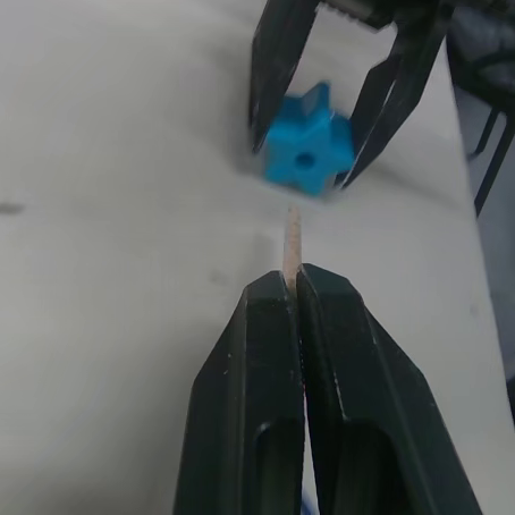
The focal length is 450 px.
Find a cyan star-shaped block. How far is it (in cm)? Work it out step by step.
Position in the image: (309, 143)
Edge pixels: (308, 192), (311, 88)
Apparent span = sqrt((311 - 308)**2 + (192 - 88)**2) = 104 px
Real span ~ 3.8 cm
Depth = focal length * real span / apparent span = 450 * 3.8 / 104 = 16.4 cm
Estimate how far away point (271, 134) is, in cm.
15.2
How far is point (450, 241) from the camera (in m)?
0.188
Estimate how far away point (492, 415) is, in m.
0.143
